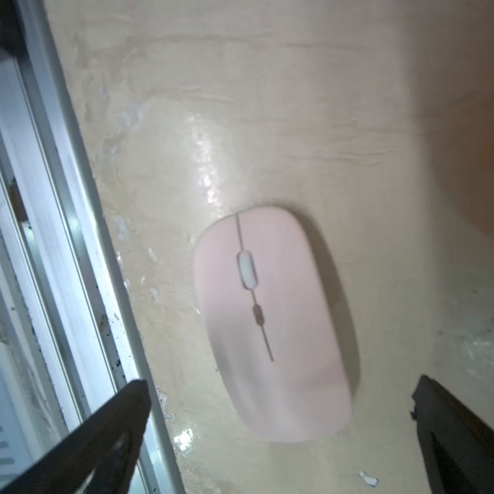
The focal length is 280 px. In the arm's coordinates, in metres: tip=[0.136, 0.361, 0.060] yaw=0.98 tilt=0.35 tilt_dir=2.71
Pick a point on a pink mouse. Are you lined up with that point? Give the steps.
Pink mouse: pixel (262, 301)
Where the gripper would land: (286, 352)
Gap right in the picture ≈ -0.011 m
Gap up in the picture ≈ 0.022 m
Picture right, in the arm's axes = (cos(yaw), sin(yaw)) = (cos(0.98), sin(0.98)) = (0.557, 0.830)
Picture up, in the arm's axes = (-sin(yaw), cos(yaw)) = (-0.830, 0.557)
Move = gap right × picture right + gap up × picture up = -0.011 × (0.557, 0.830) + 0.022 × (-0.830, 0.557) = (-0.024, 0.003) m
New position = tip + move = (0.136, 0.361) + (-0.024, 0.003) = (0.112, 0.364) m
Length of the move = √((-0.024)² + 0.003²) = 0.024 m
Lined up (within 0.02 m)? 0.024 ≥ 0.02, so no
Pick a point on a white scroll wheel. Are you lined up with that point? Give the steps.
White scroll wheel: pixel (245, 256)
Where the gripper would land: (286, 352)
Gap right in the picture ≈ -0.020 m
Gap up in the picture ≈ 0.042 m
Picture right, in the arm's axes = (cos(yaw), sin(yaw)) = (cos(0.98), sin(0.98)) = (0.557, 0.830)
Picture up, in the arm's axes = (-sin(yaw), cos(yaw)) = (-0.830, 0.557)
Move = gap right × picture right + gap up × picture up = -0.020 × (0.557, 0.830) + 0.042 × (-0.830, 0.557) = (-0.046, 0.007) m
New position = tip + move = (0.136, 0.361) + (-0.046, 0.007) = (0.090, 0.368) m
Length of the move = √((-0.046)² + 0.007²) = 0.047 m
Lined up (within 0.02 m)? 0.047 ≥ 0.02, so no
